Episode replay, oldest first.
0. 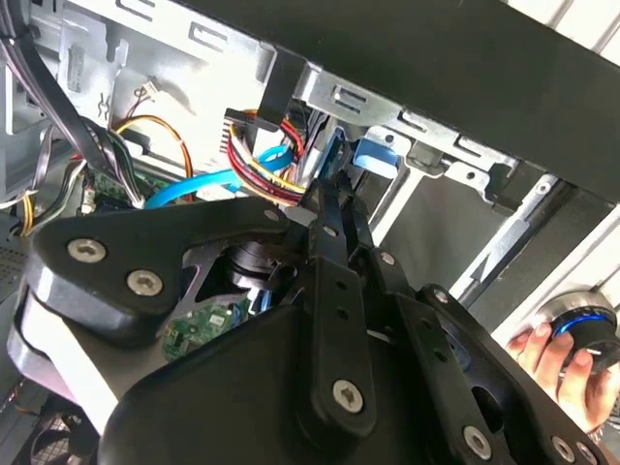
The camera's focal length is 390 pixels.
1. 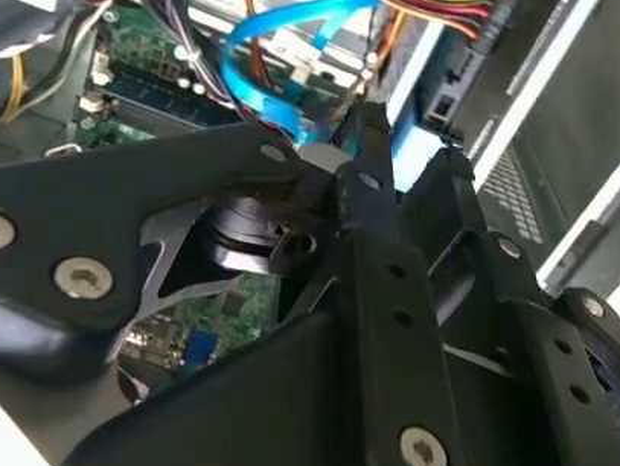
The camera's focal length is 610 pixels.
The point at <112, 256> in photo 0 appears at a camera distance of 7 cm.
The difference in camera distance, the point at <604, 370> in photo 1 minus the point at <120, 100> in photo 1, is -25 cm.
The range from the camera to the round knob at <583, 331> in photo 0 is 36 cm.
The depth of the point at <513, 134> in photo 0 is 12 cm.
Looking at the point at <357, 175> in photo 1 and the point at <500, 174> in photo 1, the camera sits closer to the point at <357, 175> in photo 1.
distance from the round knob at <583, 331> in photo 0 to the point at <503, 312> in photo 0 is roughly 27 cm
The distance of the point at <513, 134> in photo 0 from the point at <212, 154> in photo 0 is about 24 cm.
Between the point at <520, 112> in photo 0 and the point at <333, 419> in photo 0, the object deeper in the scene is the point at <520, 112> in photo 0.
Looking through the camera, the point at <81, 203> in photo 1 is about 8 cm away.
